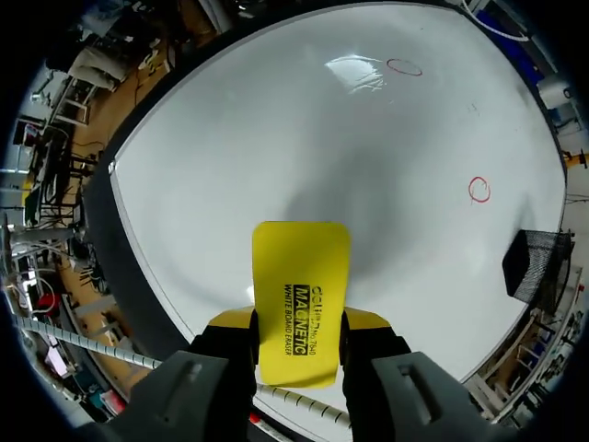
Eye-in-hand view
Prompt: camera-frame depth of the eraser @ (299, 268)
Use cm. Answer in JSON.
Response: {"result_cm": 8.8}

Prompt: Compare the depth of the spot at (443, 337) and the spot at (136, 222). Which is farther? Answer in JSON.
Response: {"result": "spot at (136, 222)"}

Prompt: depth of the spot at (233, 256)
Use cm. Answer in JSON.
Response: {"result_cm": 16.0}

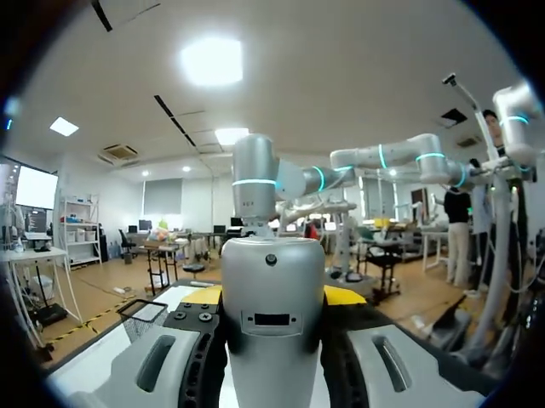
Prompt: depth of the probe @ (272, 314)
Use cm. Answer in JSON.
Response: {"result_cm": 6.9}

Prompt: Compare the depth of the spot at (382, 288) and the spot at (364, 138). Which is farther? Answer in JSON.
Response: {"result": "spot at (364, 138)"}

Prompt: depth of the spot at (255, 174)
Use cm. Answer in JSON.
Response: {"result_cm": 37.0}

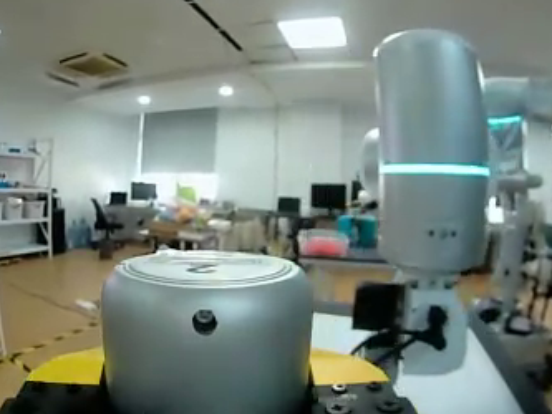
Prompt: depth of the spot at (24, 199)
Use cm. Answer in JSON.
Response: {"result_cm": 405.0}

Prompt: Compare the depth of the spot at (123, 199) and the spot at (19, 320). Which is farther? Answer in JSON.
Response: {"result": "spot at (123, 199)"}

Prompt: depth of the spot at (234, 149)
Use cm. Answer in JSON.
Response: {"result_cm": 546.6}

